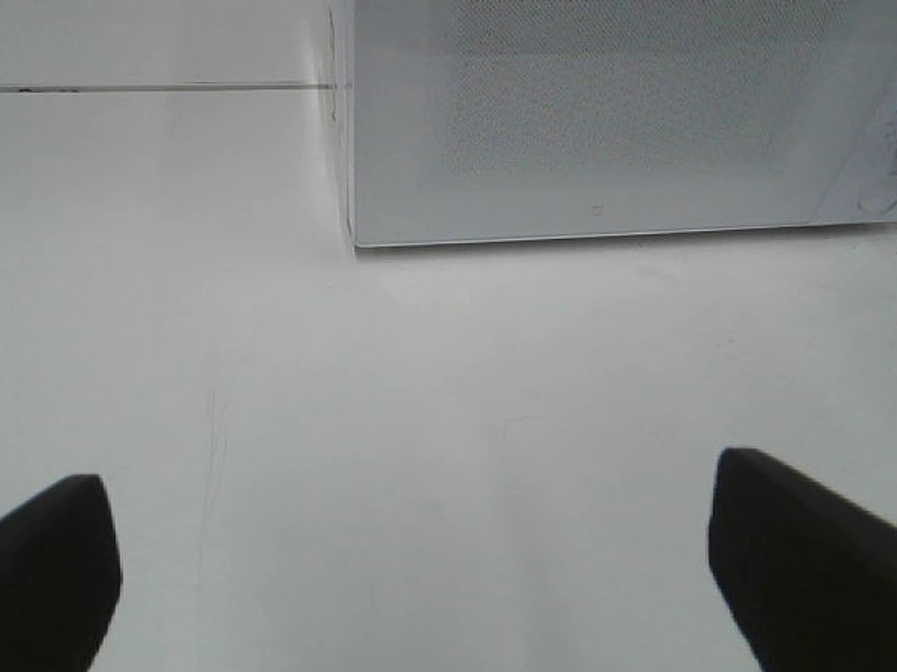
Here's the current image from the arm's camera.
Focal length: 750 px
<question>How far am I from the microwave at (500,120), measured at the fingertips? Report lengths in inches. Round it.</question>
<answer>It measures 15 inches.</answer>
